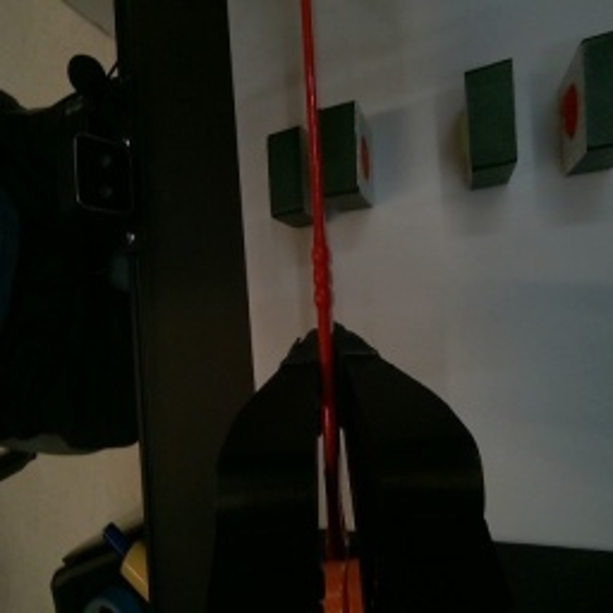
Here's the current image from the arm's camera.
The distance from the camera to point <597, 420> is 18.9 centimeters.
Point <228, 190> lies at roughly 27.2 centimeters from the camera.
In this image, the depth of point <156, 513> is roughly 30.0 centimeters.
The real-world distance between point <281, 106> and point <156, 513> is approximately 25.4 centimeters.
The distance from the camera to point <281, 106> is 25.6 centimeters.
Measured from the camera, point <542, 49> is 19.6 centimeters away.
